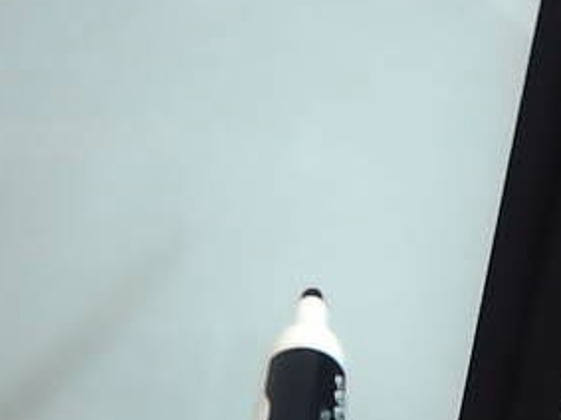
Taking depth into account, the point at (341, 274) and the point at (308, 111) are 58 mm apart.
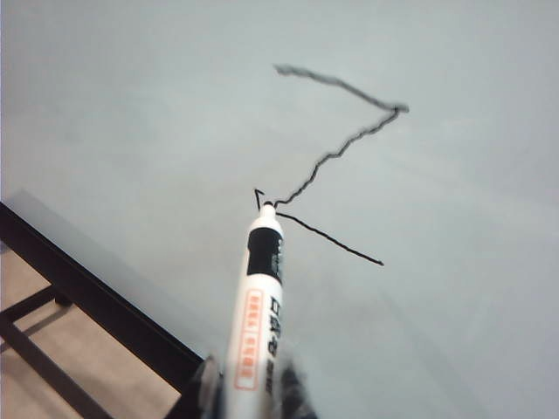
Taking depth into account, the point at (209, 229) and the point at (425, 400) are 188 mm apart.
